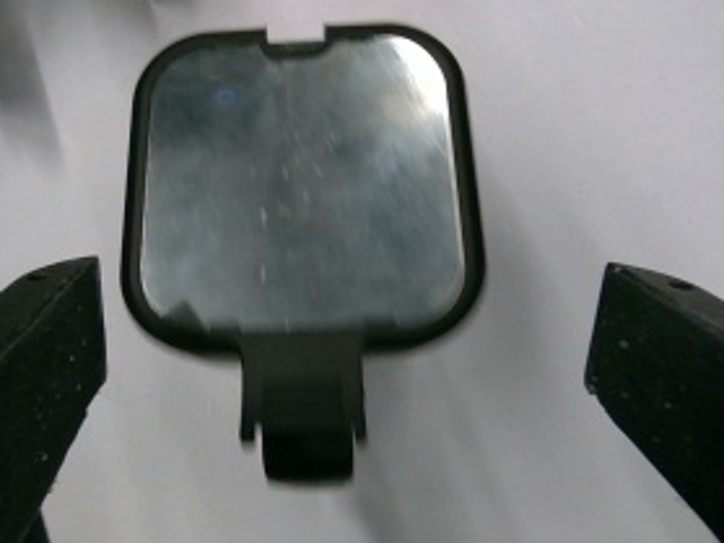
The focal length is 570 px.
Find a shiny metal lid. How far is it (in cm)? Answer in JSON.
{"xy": [299, 190], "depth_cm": 12.4}
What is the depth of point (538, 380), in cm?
18.8
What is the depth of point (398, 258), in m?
0.12
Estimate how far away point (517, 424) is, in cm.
18.4
